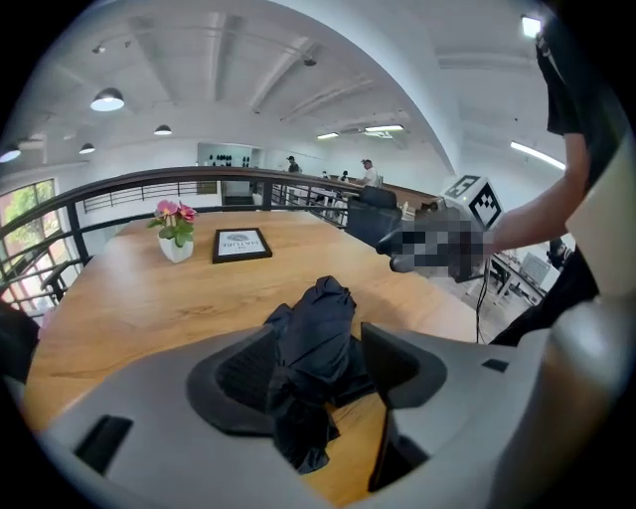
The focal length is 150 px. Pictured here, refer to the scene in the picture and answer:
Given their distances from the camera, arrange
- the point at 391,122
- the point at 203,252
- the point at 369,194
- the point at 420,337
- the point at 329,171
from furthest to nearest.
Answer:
the point at 329,171, the point at 391,122, the point at 369,194, the point at 203,252, the point at 420,337

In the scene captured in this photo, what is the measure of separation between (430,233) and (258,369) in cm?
26.7

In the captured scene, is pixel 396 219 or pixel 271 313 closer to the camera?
pixel 271 313

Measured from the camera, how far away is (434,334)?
0.767 ft

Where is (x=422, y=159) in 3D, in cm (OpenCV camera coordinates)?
(305.3, -273.1, 350.0)

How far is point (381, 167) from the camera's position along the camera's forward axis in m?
4.448

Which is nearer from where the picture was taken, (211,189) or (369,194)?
(369,194)

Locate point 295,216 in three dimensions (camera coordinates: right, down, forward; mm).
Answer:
(-134, -201, 824)

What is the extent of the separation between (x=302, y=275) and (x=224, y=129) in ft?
19.665

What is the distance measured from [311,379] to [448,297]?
0.458m

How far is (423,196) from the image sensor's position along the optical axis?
3.744 metres

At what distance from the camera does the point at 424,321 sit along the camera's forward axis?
0.264 metres

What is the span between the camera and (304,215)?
87.6cm

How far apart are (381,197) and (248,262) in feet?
4.026

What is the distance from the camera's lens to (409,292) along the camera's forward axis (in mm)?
354

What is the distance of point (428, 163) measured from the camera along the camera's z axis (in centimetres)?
341.2

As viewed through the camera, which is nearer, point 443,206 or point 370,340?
point 370,340

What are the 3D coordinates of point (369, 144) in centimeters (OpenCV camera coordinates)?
(175.2, -378.4, 448.8)

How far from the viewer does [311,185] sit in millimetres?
1038

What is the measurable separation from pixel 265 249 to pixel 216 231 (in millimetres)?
217

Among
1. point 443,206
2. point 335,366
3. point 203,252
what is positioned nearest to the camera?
point 335,366

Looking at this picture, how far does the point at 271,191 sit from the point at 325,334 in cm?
93.3

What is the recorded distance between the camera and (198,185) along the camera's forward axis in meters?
3.855
